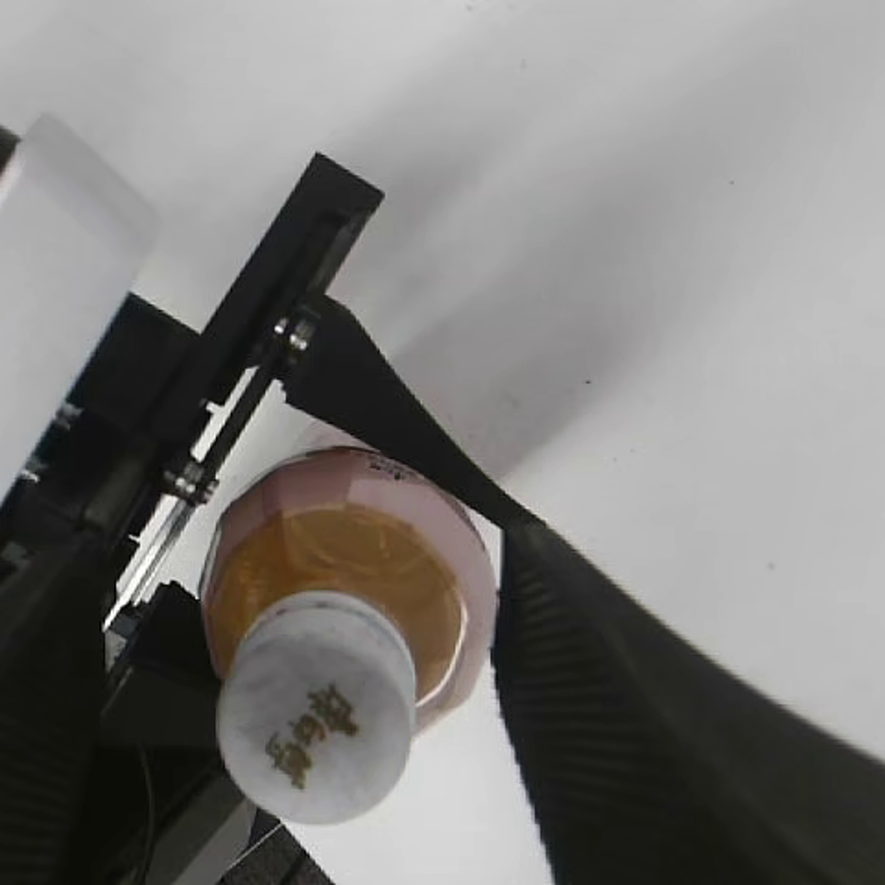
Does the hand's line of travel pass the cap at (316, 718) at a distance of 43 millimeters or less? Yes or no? yes
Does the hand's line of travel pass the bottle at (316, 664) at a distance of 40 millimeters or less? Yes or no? yes
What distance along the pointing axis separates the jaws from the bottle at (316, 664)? 0.6 centimeters
